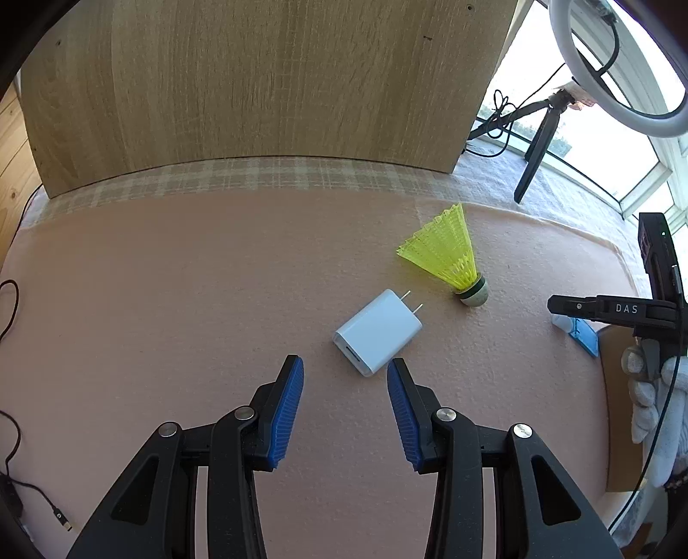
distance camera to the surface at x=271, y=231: 20.0 centimetres.
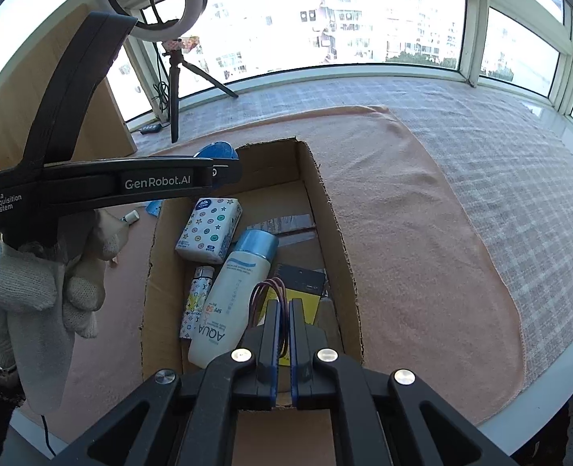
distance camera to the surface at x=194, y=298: 23.0 centimetres.
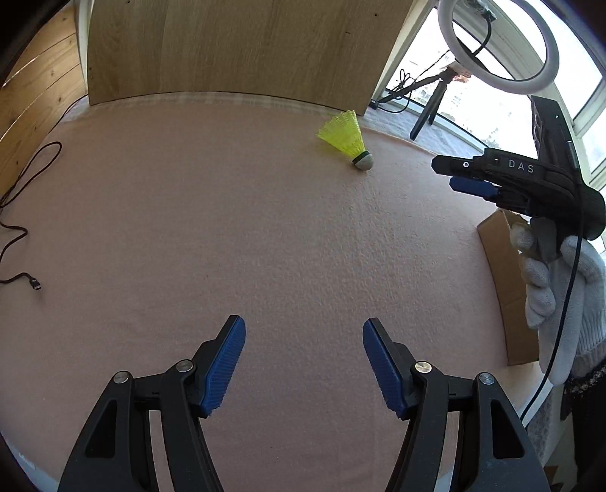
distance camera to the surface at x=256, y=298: 18.3 centimetres.
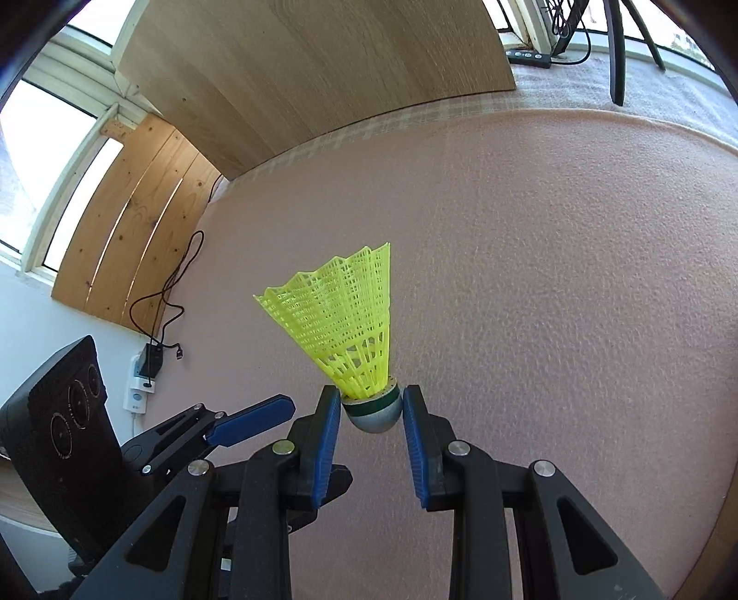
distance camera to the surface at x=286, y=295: 10.7 centimetres.
